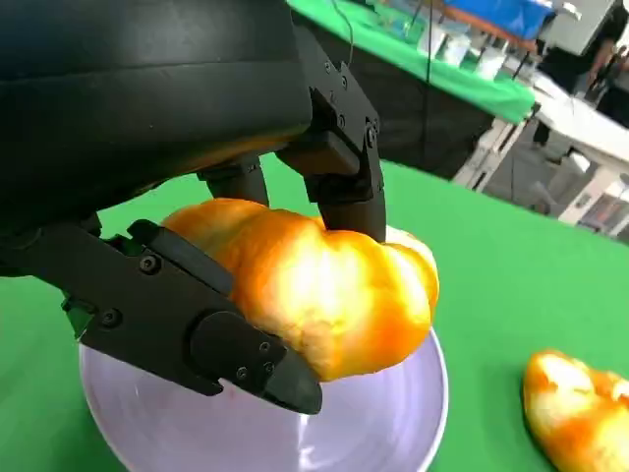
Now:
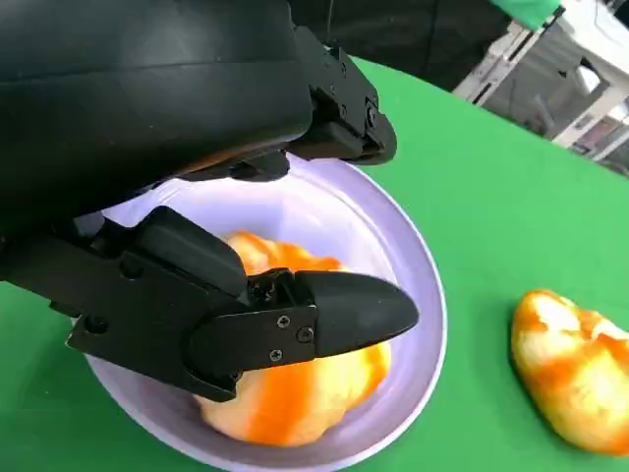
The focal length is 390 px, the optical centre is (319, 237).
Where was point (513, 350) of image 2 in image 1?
[527, 415]
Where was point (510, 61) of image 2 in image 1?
[500, 151]
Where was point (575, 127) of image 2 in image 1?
[575, 206]
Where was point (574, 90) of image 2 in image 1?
[570, 175]
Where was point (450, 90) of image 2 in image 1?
[448, 179]
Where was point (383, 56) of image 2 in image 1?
[382, 156]
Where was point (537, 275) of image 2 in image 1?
[546, 341]
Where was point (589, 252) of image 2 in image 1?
[600, 317]
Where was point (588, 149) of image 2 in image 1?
[597, 228]
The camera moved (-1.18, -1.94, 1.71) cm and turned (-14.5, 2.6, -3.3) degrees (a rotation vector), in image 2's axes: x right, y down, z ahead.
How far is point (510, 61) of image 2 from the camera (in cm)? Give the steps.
Match in image 1: (500, 151)
Lens distortion: small
Corrected for the turn = (500, 151) rotated by (14.5, -2.6, 3.3) degrees = (502, 53)
Shift in x = 502 - 510 = -8 px, too small to triangulate
Estimated depth ≈ 87.1 cm
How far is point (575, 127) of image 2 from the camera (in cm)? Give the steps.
Match in image 1: (575, 206)
Lens distortion: small
Corrected for the turn = (575, 206) rotated by (14.5, -2.6, 3.3) degrees = (566, 120)
Shift in x = 566 - 575 = -9 px, too small to triangulate
Estimated depth ≈ 110.4 cm
